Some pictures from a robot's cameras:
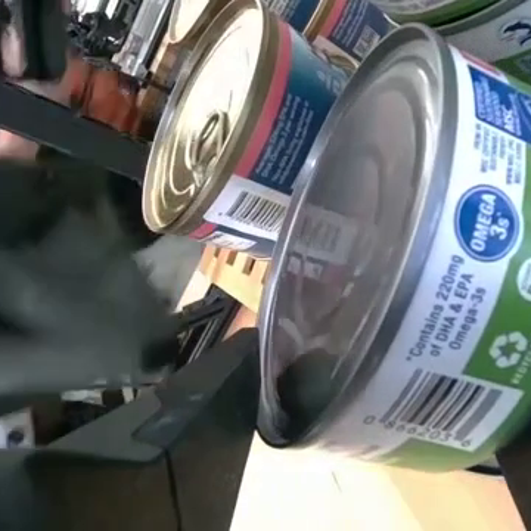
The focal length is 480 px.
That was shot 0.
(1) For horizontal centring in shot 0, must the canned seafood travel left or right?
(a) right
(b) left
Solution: b
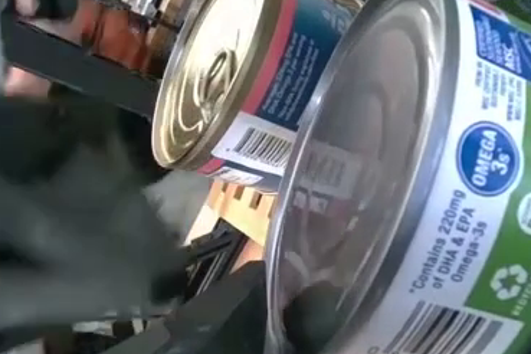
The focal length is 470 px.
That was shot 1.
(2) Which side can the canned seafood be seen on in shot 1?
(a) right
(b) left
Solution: a
